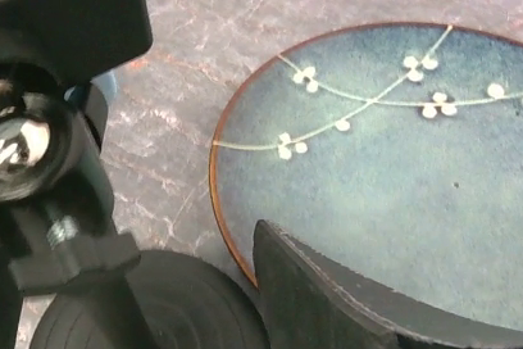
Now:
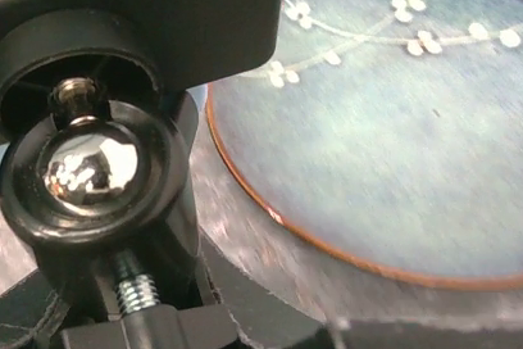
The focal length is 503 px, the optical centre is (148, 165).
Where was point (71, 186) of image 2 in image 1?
moved
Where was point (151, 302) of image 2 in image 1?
moved
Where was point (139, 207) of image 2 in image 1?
moved
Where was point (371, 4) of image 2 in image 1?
[380, 64]
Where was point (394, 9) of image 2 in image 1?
[405, 70]
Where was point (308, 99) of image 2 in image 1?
[318, 172]
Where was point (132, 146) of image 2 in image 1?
moved
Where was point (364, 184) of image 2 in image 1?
[382, 269]
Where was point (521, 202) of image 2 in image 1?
out of view
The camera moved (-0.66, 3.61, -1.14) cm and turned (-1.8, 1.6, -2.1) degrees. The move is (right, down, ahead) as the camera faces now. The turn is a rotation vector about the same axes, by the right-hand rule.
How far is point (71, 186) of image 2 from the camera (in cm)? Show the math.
Match in image 1: it moved, so can't triangulate
Depth: about 6.9 cm
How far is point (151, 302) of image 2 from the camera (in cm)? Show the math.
Match in image 1: it moved, so can't triangulate
Depth: about 7.1 cm
